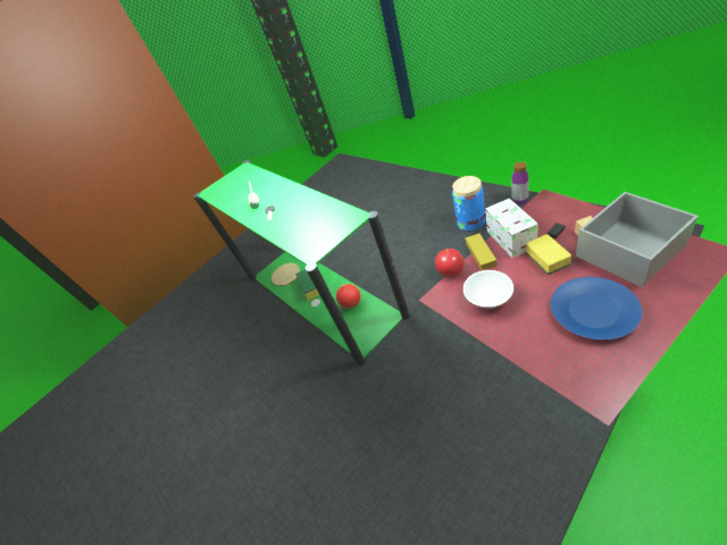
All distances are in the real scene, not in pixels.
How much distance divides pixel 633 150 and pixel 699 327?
1.109m

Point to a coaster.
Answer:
[285, 274]

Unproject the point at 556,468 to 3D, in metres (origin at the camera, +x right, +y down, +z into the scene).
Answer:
(0.312, 0.317, 0.642)

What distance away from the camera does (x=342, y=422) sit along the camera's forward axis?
797 mm

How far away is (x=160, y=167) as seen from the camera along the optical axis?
1.425m

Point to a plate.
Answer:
[596, 308]

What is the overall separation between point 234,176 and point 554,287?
803mm

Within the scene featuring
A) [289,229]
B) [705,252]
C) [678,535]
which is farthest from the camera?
[678,535]

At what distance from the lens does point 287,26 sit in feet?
7.804

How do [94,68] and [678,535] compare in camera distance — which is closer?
[678,535]

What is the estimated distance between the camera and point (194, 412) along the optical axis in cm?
91.3

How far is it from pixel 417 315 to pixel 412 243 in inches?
9.91

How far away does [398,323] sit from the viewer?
0.926 m

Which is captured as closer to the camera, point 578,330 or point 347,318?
point 578,330

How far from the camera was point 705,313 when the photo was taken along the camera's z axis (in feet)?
4.471

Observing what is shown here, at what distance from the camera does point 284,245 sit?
2.406 ft

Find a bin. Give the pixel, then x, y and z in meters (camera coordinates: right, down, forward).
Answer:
[637,234], at (0.631, -0.088, 0.912)

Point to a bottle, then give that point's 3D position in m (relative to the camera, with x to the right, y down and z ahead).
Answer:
(520, 184), at (0.416, -0.233, 1.048)

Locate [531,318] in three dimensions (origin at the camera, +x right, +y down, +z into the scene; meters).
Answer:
(0.356, 0.098, 0.842)

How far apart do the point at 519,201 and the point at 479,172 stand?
1272 millimetres

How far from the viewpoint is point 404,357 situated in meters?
0.862
